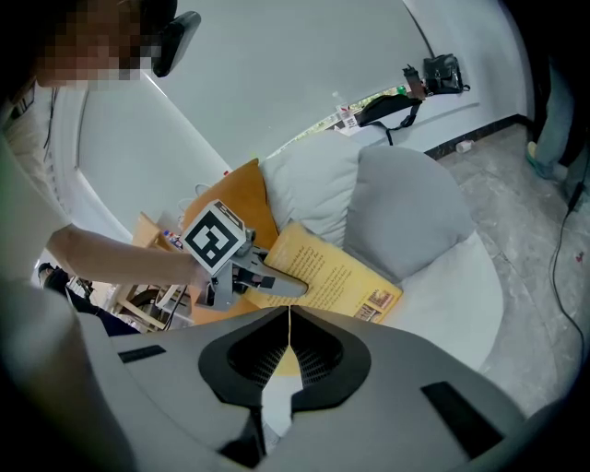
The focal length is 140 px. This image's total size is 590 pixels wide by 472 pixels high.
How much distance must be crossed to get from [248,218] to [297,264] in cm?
23.6

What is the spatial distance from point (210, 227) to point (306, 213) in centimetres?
28.6

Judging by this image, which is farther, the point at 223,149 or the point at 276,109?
the point at 223,149

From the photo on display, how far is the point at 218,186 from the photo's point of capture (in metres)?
0.430

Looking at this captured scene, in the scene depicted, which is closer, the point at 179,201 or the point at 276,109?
the point at 276,109

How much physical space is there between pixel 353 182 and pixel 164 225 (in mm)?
1872

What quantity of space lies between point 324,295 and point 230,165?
1.011 meters

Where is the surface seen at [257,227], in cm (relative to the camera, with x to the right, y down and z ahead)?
(-9.6, -2.4, 37.9)

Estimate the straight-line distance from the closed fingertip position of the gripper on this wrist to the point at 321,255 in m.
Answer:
0.113

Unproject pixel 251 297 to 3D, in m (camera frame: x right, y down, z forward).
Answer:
(-0.070, 0.104, 0.221)

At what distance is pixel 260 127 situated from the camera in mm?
727

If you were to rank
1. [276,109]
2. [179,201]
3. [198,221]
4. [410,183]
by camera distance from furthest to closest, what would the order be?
[179,201] → [276,109] → [410,183] → [198,221]

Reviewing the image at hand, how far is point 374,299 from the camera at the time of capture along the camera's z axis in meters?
0.206

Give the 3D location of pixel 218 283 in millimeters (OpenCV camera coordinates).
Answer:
(-97, 62, 166)

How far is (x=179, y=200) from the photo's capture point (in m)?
1.104

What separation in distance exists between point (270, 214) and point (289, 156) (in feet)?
0.615

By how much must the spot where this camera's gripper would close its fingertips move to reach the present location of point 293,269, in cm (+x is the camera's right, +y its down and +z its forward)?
(0.9, -0.2, 10.2)

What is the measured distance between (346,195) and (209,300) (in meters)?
0.338

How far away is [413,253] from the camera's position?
0.610ft

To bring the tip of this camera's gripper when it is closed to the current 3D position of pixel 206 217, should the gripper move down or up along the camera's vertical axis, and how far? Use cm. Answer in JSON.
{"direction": "up", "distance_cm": 7.4}

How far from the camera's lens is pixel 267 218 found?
1.323ft

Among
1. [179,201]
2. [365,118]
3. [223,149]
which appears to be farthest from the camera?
[179,201]

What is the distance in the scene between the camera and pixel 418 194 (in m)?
0.171

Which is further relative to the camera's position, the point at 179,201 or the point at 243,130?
the point at 179,201

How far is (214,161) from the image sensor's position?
0.922 metres

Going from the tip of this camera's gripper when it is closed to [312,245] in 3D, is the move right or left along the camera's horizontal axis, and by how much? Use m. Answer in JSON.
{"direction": "right", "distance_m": 0.037}

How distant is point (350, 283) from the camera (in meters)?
0.208
